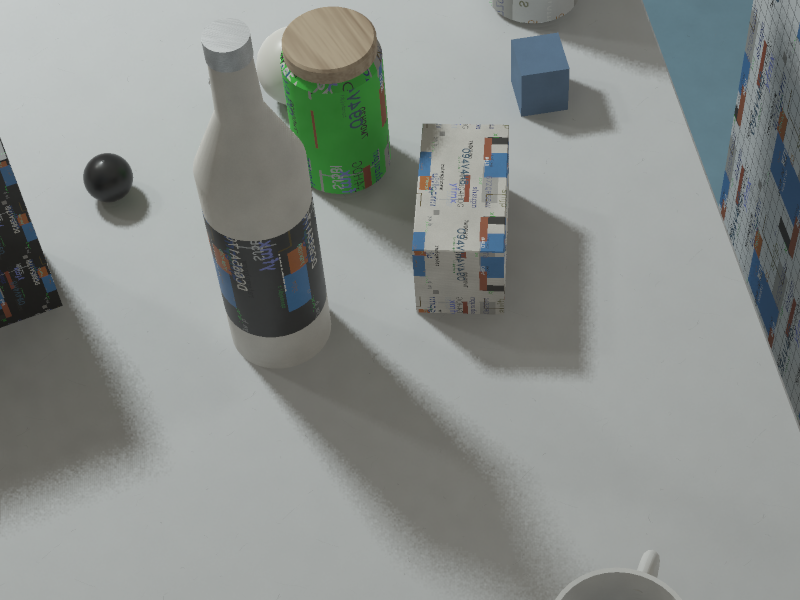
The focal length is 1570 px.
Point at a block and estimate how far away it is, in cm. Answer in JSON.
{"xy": [539, 74], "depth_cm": 127.5}
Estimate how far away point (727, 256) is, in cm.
121.1
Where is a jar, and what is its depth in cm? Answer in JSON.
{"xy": [337, 97], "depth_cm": 117.5}
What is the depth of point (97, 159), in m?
1.253
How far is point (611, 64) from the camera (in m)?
1.342
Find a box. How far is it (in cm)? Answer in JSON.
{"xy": [461, 219], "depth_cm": 114.8}
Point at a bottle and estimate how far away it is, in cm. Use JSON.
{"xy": [259, 212], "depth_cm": 102.7}
